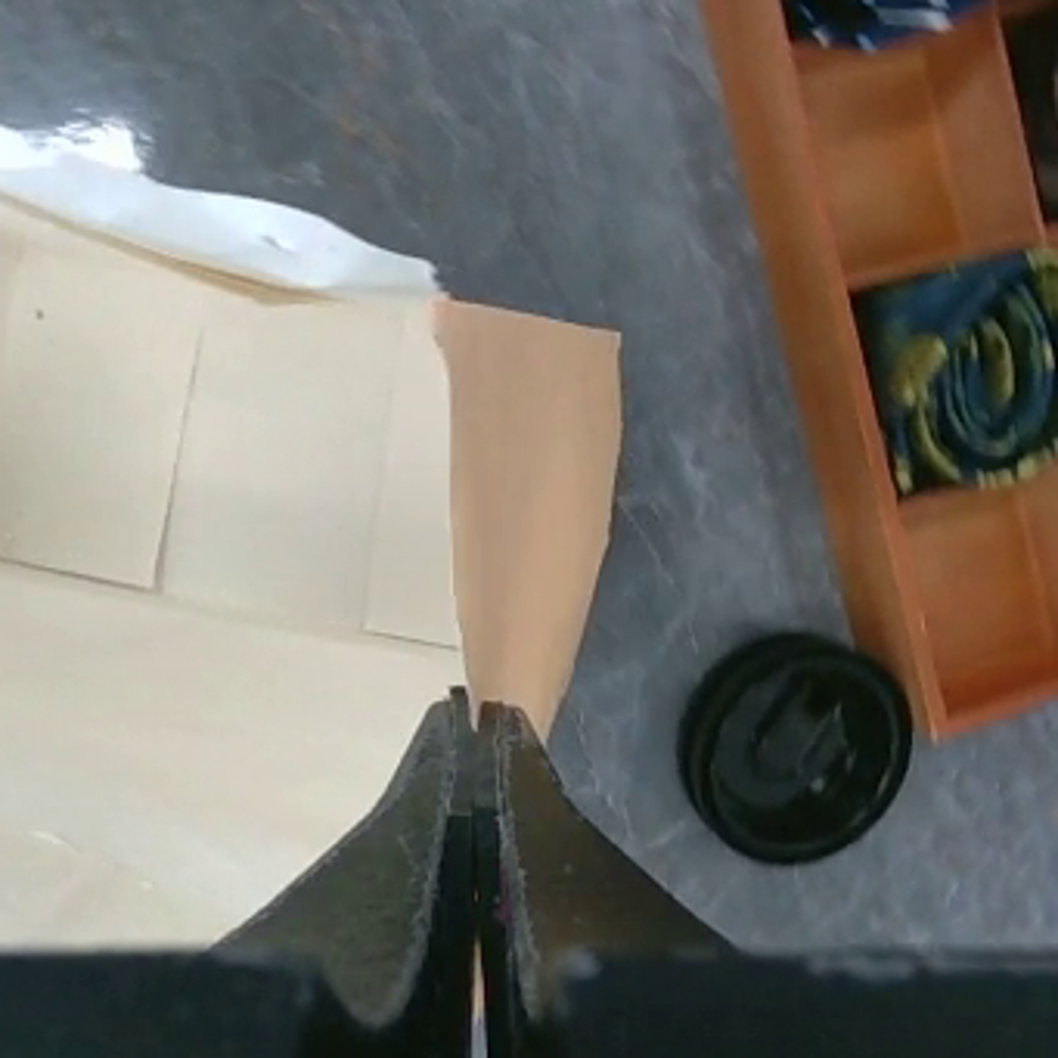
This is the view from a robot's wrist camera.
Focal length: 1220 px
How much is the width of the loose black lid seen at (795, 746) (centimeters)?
The breadth of the loose black lid seen at (795, 746) is about 9.0 centimeters.
